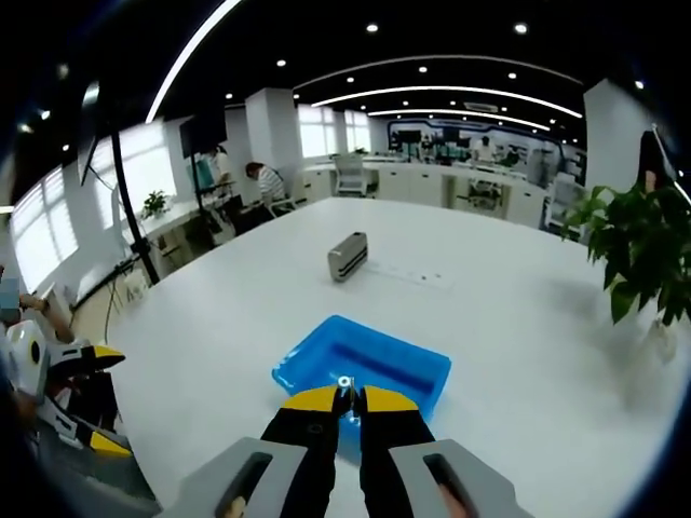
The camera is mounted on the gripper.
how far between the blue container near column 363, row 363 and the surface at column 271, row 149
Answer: 4.08 meters
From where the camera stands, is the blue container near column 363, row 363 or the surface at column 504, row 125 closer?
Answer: The blue container near column 363, row 363
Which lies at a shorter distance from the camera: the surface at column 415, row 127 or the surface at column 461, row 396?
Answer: The surface at column 461, row 396
